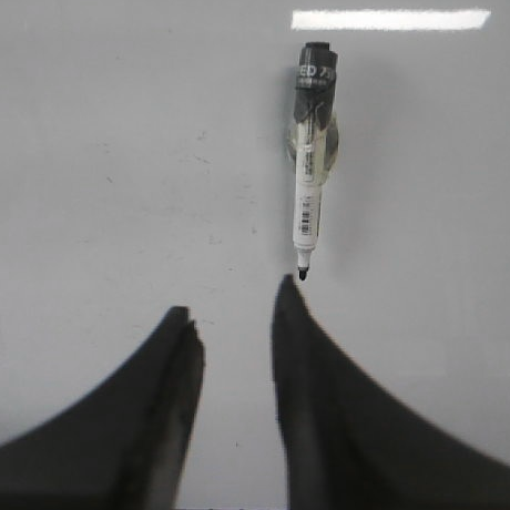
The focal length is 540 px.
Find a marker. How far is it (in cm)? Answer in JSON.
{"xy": [314, 133], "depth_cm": 27.7}
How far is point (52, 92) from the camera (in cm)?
31.0
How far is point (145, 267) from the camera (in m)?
0.344
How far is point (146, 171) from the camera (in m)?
0.324
